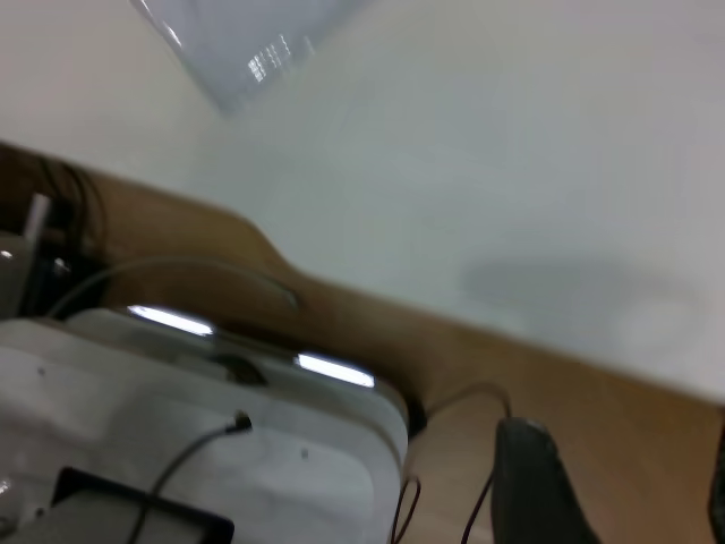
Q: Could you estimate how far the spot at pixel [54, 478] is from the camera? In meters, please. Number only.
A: 0.749
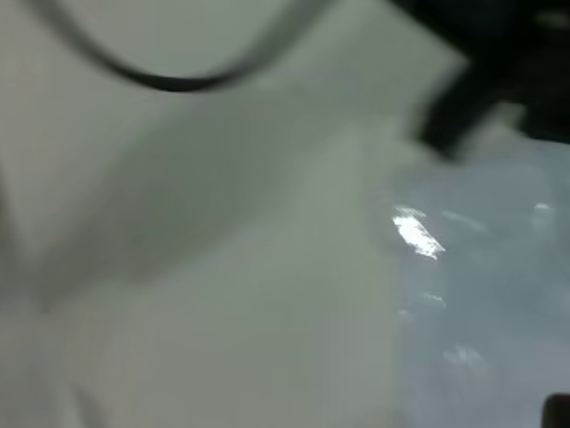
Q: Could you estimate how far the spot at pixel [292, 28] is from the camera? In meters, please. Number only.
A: 0.620
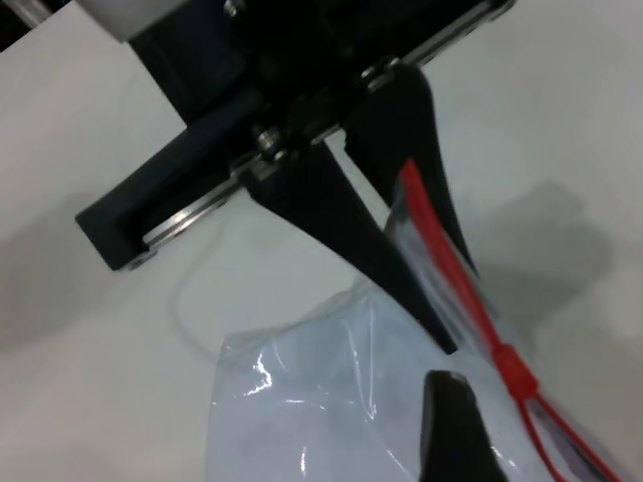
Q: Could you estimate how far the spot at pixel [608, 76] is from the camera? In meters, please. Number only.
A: 0.320
